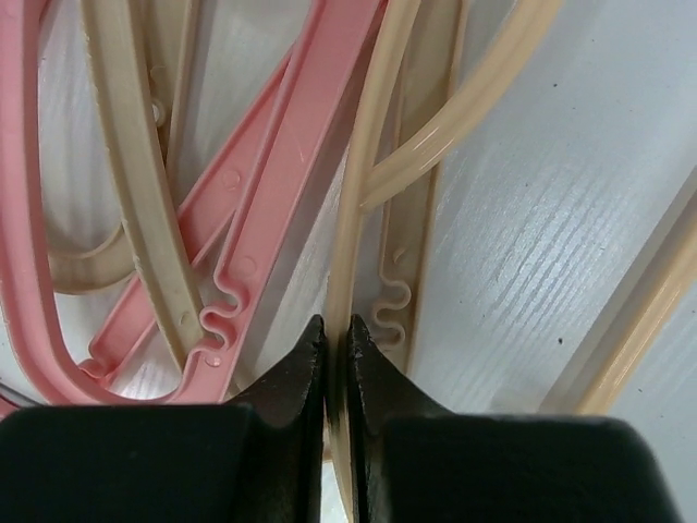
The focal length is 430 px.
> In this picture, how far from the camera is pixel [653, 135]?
The camera is 123 mm from pixel [653, 135].
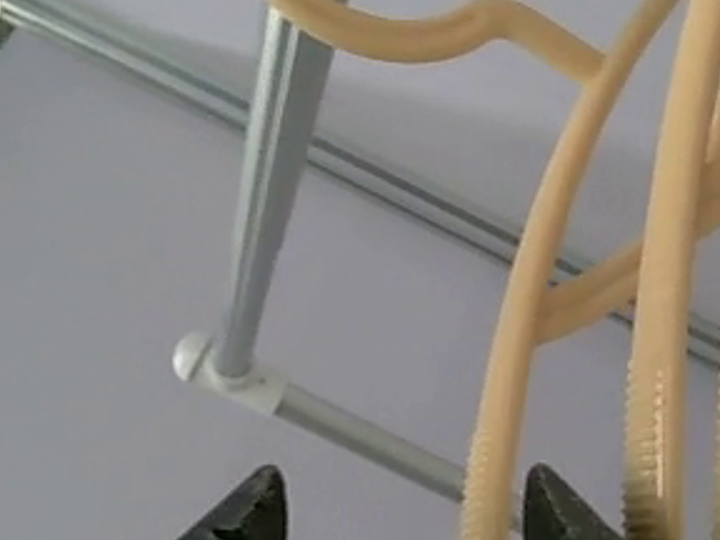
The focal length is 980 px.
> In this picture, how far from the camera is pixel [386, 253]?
The camera is 892 mm from pixel [386, 253].
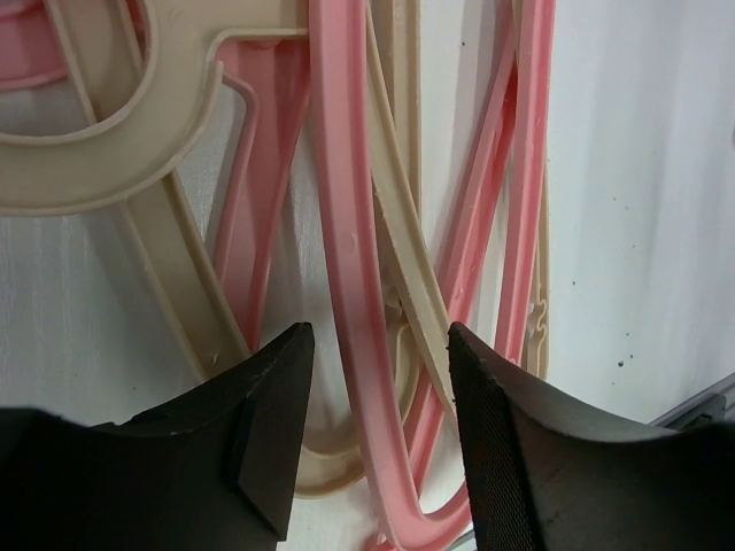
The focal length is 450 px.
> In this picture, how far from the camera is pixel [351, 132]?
The camera is 129 mm from pixel [351, 132].
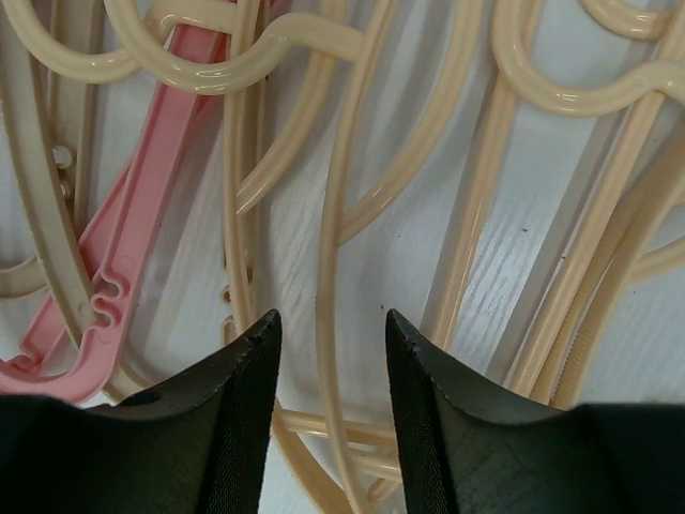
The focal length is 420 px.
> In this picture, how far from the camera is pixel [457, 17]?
The camera is 145 mm from pixel [457, 17].
